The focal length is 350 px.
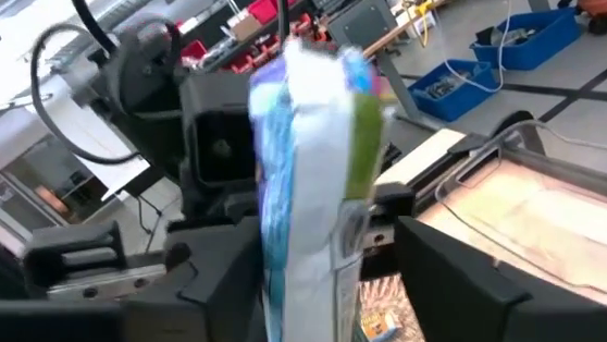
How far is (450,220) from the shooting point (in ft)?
1.84

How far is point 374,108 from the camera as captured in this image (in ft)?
0.24

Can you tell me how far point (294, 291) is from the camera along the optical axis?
93 millimetres

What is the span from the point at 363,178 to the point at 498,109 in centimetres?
255.4

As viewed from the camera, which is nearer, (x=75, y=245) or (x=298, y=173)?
(x=298, y=173)

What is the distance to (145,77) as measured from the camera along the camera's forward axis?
0.638ft

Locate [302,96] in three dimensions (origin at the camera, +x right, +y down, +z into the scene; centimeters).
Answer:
(0.0, -1.6, 7.4)

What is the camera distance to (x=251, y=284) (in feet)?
0.28

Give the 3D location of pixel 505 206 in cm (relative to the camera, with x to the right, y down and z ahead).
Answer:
(29.5, 5.2, 52.0)

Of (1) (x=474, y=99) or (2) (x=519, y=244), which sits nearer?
(2) (x=519, y=244)

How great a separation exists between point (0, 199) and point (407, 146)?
4.53 metres

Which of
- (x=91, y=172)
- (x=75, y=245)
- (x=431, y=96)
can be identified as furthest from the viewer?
(x=91, y=172)

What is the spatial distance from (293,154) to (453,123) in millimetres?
2613

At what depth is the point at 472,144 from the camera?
2.095 feet

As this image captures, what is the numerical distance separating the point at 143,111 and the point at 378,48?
2.11 meters

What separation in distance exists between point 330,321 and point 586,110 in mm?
2285

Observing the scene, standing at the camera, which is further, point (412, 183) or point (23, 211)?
point (23, 211)

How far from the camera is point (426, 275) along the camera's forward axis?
0.281 feet

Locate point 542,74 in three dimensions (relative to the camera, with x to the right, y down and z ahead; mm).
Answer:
(1551, -626, 2306)

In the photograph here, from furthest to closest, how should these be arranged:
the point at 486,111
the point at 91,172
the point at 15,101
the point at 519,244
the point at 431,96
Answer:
the point at 91,172 > the point at 15,101 > the point at 431,96 > the point at 486,111 > the point at 519,244

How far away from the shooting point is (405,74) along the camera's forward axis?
3.28 metres

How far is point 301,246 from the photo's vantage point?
0.09 metres

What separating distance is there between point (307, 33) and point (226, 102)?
6.795 feet
